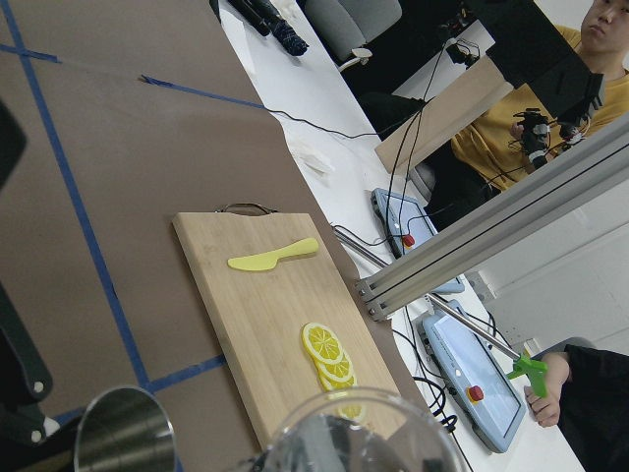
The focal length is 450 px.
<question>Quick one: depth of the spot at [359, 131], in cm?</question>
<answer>136.5</answer>
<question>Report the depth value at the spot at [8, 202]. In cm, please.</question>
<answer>40.5</answer>
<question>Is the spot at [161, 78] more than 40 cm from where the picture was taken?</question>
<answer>yes</answer>
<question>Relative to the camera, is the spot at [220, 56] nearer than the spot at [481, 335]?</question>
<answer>yes</answer>
